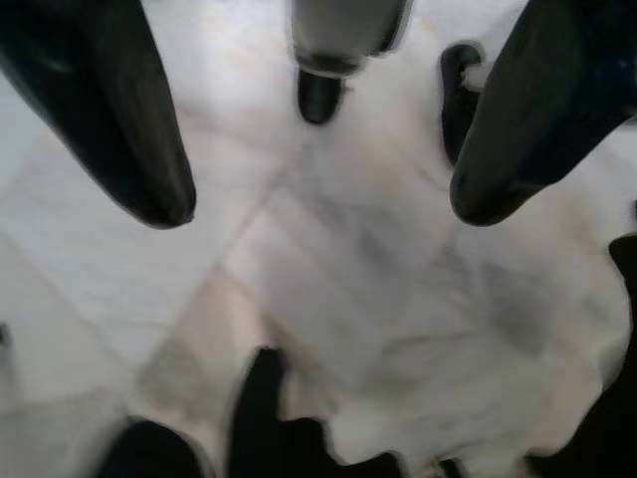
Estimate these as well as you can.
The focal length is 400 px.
lens-to-point (x=576, y=328) distance	78 centimetres
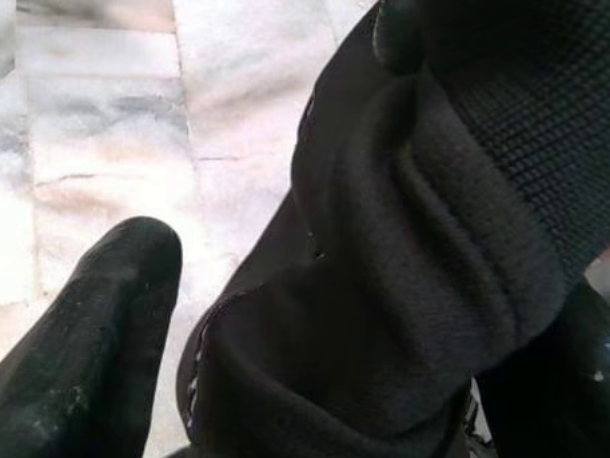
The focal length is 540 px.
lens-to-point (x=543, y=74) distance	6 centimetres
